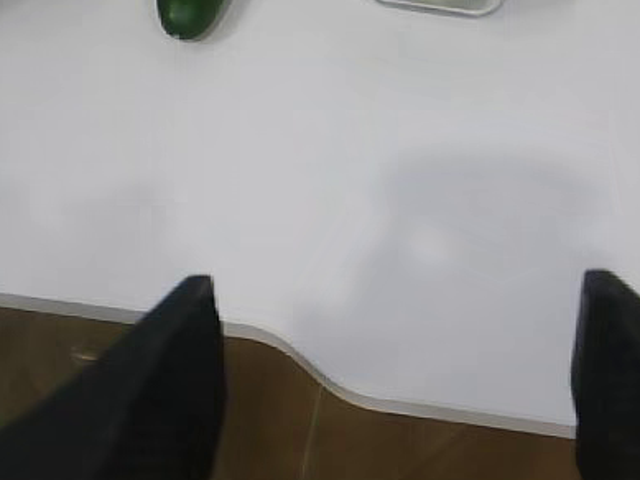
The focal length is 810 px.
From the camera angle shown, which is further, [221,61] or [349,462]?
[349,462]

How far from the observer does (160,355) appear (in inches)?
3.88

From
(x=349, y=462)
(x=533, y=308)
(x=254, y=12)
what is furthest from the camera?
(x=349, y=462)

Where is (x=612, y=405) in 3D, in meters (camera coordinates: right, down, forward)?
(0.037, 0.021, 0.102)

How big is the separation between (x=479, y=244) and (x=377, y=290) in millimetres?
54

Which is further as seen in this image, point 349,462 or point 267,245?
point 349,462

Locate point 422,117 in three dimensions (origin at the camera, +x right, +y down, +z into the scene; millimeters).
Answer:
(54, -65, 423)

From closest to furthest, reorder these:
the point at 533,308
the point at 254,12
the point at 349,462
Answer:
the point at 533,308, the point at 254,12, the point at 349,462

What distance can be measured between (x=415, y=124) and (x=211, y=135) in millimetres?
107

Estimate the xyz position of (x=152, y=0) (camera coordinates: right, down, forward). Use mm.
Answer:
(-99, -142, 481)

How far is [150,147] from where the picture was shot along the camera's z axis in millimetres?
427

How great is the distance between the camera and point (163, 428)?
99mm

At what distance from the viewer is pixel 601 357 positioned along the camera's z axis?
0.347 ft

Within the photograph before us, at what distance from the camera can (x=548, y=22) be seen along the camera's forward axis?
44.9cm

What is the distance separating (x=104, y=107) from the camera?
0.442m

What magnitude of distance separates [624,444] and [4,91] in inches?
16.62

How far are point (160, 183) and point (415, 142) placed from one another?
131mm

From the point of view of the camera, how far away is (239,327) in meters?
0.375

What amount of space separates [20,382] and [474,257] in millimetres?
1034

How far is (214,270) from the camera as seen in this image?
0.388 metres

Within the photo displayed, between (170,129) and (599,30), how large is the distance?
24.7 cm

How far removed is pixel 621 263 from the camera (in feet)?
1.216

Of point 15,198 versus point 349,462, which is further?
point 349,462
